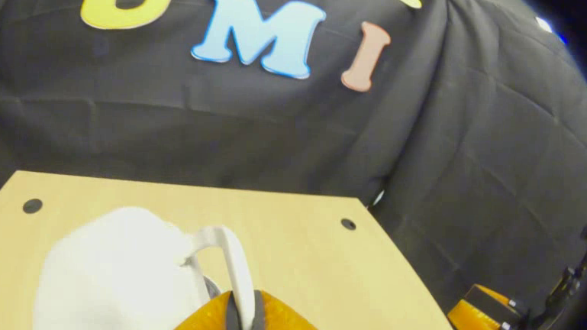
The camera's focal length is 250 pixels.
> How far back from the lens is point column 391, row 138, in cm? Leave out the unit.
102.5
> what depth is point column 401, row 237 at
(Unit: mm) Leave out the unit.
1135
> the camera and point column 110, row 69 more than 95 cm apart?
No
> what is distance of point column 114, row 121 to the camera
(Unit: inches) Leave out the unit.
25.2
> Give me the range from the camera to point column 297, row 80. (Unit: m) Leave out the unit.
0.791
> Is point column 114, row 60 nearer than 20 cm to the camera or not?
No
